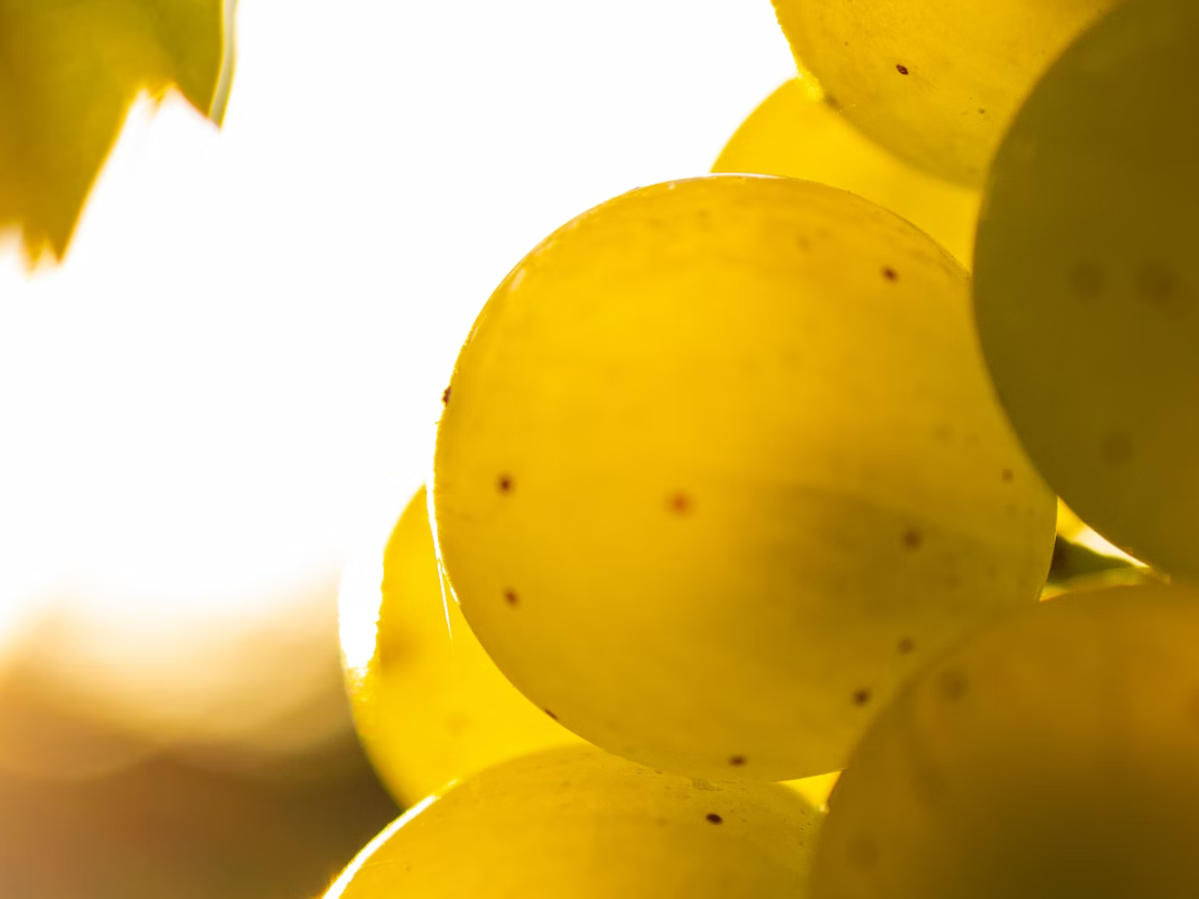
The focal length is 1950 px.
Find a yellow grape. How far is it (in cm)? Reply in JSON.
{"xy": [729, 474], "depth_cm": 5.0}
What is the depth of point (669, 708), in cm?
5.3
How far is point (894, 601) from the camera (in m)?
0.052
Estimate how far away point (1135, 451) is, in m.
0.045
